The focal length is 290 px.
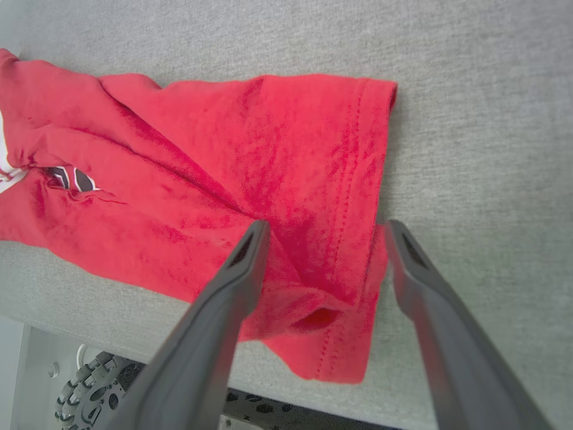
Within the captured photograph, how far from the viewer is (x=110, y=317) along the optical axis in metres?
0.235

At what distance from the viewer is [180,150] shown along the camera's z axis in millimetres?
171

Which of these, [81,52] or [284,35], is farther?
[81,52]

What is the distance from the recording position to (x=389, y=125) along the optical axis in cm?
12.9

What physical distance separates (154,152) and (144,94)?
35mm

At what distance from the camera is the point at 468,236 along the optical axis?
0.112 m

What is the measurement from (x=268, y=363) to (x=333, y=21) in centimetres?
18.3

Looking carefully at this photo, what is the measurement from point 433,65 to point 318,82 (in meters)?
0.052

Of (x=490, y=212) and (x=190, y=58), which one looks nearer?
(x=490, y=212)

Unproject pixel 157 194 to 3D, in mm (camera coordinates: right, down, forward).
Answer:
(-70, -11, 168)

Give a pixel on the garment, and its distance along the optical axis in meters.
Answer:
(228,167), 0.149 meters

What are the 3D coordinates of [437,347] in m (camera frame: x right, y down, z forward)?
(0.035, 0.031, 0.064)

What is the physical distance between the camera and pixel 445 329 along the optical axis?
0.212ft

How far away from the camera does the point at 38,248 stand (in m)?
0.274

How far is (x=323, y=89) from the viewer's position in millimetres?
131

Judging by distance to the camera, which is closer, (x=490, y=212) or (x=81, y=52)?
(x=490, y=212)

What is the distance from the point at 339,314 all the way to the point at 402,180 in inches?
2.61

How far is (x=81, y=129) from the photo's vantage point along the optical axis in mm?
212
